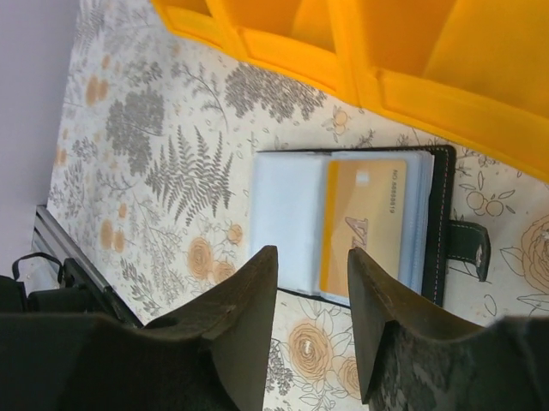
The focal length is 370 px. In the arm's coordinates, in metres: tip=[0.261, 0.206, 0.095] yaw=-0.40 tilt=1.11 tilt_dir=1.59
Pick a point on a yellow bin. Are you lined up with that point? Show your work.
Yellow bin: pixel (531, 79)
Where the gripper would land if lowered straight down: (405, 250)
Gap right in the image ≈ 0.067 m
Gap up in the image ≈ 0.085 m
Image right, in the arm's axes = (cos(yaw), sin(yaw)) = (cos(-0.40), sin(-0.40)) = (0.921, -0.389)
Image up, in the arm's axes = (-sin(yaw), cos(yaw)) = (0.389, 0.921)
Move = gap right × image right + gap up × image up = 0.067 × (0.921, -0.389) + 0.085 × (0.389, 0.921) = (0.095, 0.052) m
Goal = tip + move = (0.261, 0.206) + (0.095, 0.052) = (0.356, 0.258) m
Length of the move = √(0.095² + 0.052²) = 0.108 m
Lined up (within 0.02 m)? 0.108 ≥ 0.02, so no
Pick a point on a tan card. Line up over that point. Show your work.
Tan card: pixel (367, 181)
Where the gripper would land if lowered straight down: (405, 250)
Gap right in the image ≈ -0.021 m
Gap up in the image ≈ 0.042 m
Image right, in the arm's axes = (cos(yaw), sin(yaw)) = (cos(-0.40), sin(-0.40)) = (0.921, -0.389)
Image up, in the arm's axes = (-sin(yaw), cos(yaw)) = (0.389, 0.921)
Move = gap right × image right + gap up × image up = -0.021 × (0.921, -0.389) + 0.042 × (0.389, 0.921) = (-0.003, 0.047) m
Goal = tip + move = (0.261, 0.206) + (-0.003, 0.047) = (0.258, 0.253) m
Length of the move = √((-0.003)² + 0.047²) = 0.047 m
Lined up already (within 0.02 m)? 0.047 ≥ 0.02, so no
